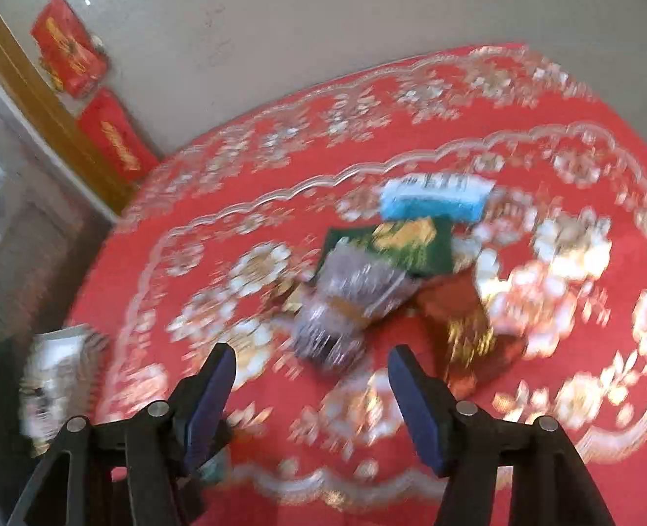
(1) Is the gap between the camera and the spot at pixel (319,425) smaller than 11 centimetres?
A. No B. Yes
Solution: A
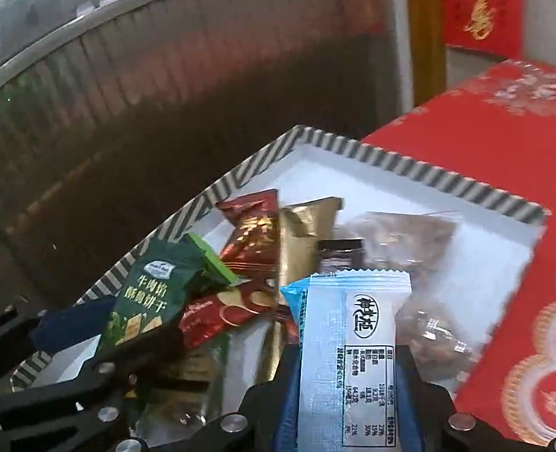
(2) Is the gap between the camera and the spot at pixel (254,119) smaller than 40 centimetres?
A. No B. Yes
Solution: A
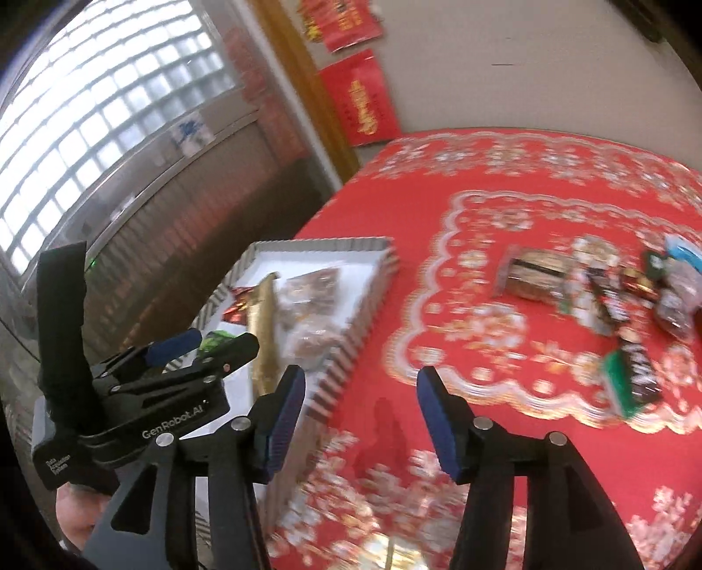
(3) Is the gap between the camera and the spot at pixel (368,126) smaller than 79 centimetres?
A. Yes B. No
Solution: A
